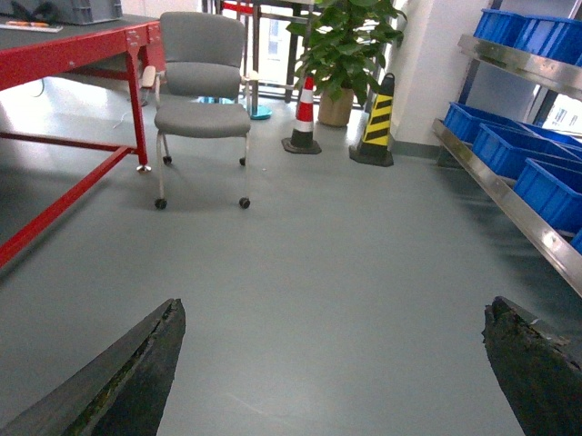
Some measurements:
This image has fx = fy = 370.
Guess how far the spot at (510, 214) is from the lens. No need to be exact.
About 1.7 meters.

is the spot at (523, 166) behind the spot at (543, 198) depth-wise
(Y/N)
Y.

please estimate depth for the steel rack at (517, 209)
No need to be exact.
About 1.7 meters.

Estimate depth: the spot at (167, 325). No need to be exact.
About 0.1 meters.

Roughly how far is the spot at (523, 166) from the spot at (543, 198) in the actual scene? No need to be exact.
About 0.4 meters.

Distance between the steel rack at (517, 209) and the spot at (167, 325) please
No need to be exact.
About 1.9 meters.

